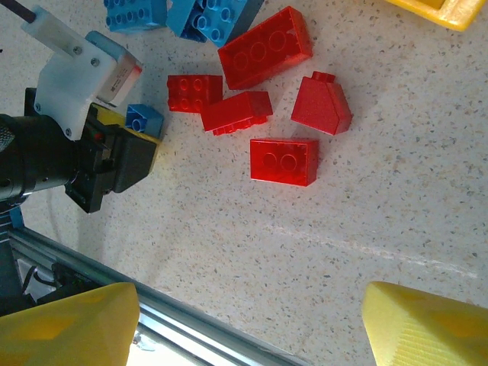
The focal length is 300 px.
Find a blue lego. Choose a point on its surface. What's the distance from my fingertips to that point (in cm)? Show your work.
Where the fingertips would meet: at (249, 297), depth ≈ 9.3 cm
Blue lego: at (226, 19), depth ≈ 21.7 cm
Ahead = object depth - fingertip depth = 21.7 - 9.3 = 12.4 cm
Right of the fingertips ≈ -1.5 cm
Down from the fingertips ≈ -15.7 cm
Total distance = √(ahead² + right² + down²) = √(12.4² + (-1.5)² + (-15.7)²) = 20.1 cm
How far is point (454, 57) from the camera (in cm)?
16.9
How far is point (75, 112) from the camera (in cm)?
21.7
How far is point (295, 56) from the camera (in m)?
0.196
